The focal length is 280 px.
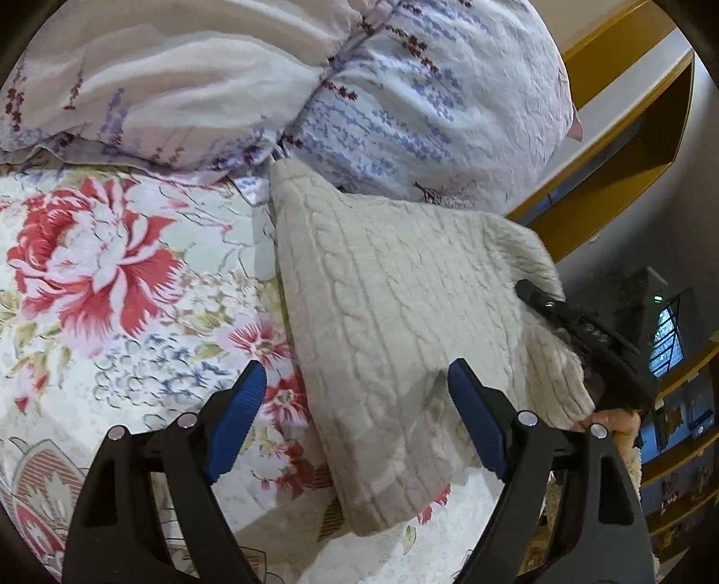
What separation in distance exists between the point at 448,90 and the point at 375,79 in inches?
3.02

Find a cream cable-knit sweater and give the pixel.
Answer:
(391,306)

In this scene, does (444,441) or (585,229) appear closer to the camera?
(444,441)

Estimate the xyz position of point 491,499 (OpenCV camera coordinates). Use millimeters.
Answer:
(120, 183, 175)

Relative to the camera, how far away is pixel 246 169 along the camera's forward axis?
18.8cm

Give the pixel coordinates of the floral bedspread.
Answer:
(113, 279)

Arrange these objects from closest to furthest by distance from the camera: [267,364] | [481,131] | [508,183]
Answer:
1. [267,364]
2. [481,131]
3. [508,183]

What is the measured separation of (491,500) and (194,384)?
0.821 feet

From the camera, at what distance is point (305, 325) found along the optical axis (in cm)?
13.4

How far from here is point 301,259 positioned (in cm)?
14.6

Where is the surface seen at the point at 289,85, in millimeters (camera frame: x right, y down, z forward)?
(-50, -153, 155)

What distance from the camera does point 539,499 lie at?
0.040 meters

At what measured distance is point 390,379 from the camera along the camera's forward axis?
4.63 inches

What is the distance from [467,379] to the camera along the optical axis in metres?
0.098

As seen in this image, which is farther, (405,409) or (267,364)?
(267,364)

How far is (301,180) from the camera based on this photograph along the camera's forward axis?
0.172 meters

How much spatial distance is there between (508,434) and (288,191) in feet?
0.567

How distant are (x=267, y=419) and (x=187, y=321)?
0.061 m

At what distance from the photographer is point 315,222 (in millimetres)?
153
